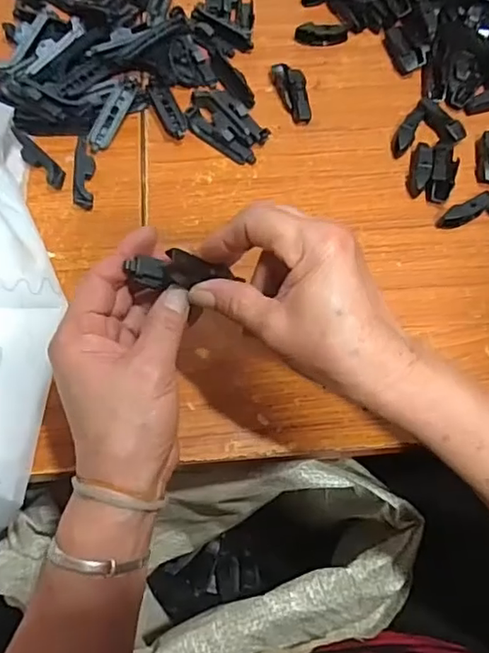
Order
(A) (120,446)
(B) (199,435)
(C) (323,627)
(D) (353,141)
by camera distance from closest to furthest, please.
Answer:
(A) (120,446)
(B) (199,435)
(C) (323,627)
(D) (353,141)

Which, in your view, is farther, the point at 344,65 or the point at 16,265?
the point at 344,65

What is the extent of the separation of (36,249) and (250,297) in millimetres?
209

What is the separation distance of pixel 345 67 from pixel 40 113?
290mm

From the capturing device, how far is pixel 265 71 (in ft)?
1.753

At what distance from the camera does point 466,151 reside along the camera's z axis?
1.628ft

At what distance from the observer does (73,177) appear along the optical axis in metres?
0.481

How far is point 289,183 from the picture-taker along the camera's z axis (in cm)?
48.6

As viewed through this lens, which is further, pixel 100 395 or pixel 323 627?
pixel 323 627

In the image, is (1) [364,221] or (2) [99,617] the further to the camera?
(1) [364,221]

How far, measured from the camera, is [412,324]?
1.429 ft

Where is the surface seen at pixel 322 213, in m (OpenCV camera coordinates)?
(0.067, -0.097, 0.476)

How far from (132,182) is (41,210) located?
0.080 m

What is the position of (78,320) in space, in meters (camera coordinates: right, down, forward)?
(-0.090, -0.003, 0.303)

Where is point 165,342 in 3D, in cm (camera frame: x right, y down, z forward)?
(-4.3, 0.9, 30.3)

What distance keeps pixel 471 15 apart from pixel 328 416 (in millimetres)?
421

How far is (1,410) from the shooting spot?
1.304 ft

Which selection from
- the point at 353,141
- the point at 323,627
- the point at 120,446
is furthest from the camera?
the point at 353,141

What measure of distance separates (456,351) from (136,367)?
0.852ft

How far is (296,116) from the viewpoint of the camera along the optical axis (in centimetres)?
50.7

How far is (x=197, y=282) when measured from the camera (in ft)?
1.052

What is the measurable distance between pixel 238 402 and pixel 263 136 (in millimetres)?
239

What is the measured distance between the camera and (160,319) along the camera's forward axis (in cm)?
31.3
